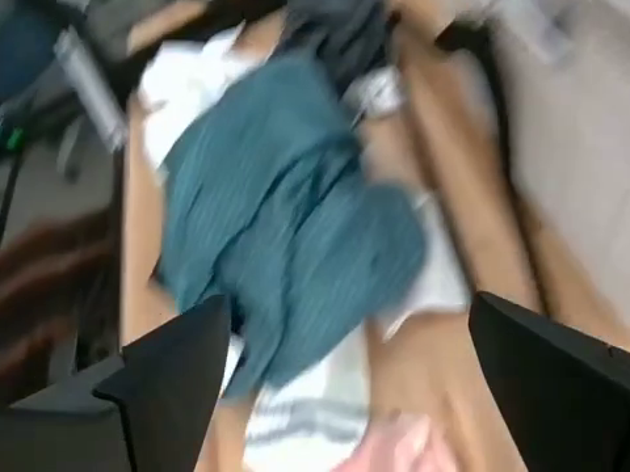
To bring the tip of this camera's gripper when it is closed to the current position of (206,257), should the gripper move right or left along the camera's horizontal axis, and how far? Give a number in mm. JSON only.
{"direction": "left", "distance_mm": 93}

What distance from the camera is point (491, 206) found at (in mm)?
340

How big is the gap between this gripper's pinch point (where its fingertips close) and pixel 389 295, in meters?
0.184

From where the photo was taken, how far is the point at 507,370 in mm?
88

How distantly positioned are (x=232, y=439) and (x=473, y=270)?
223 mm

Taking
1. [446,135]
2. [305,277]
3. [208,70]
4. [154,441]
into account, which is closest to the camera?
[154,441]

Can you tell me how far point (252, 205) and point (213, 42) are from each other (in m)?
0.407

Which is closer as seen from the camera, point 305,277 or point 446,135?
point 305,277

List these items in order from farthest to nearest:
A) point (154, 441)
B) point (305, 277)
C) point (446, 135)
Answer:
point (446, 135)
point (305, 277)
point (154, 441)

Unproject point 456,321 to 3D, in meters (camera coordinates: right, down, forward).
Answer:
(0.101, 0.062, 0.305)

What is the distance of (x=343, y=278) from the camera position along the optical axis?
0.266 m

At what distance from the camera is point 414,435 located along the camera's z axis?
278mm

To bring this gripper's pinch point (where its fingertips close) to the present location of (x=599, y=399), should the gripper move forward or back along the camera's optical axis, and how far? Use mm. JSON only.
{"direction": "back", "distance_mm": 45}

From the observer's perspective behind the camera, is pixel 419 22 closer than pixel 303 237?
No

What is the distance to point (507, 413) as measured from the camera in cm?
8.9

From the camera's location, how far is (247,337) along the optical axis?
0.281m

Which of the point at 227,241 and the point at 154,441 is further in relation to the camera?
the point at 227,241

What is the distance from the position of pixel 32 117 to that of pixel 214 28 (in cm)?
34.2

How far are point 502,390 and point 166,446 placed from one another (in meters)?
0.068

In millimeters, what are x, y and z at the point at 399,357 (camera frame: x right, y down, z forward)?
(61, 88, 307)

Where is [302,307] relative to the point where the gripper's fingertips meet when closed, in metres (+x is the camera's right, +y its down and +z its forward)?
(-0.018, 0.026, 0.157)

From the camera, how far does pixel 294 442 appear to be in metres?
0.294

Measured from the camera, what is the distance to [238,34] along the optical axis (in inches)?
23.90

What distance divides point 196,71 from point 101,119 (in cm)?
15.7

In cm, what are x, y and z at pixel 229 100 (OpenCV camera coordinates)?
(-8.0, -12.6, 39.4)

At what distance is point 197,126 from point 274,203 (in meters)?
0.157

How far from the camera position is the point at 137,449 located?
0.197 ft
